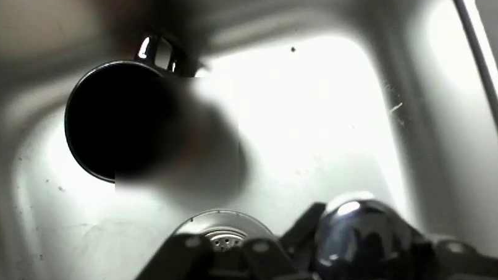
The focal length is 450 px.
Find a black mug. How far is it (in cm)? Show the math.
Position in the image: (119, 122)
Edges: (73, 156), (184, 86)
Size in pixels = √((184 - 73)² + (156 - 86)²) = 131 px
True size ≈ 9.2 cm
Depth = focal length × true size / size in pixels = 450 × 9.2 / 131 = 31.6 cm
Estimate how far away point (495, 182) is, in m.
0.277
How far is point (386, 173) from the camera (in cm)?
39.8
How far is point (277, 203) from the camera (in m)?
0.412
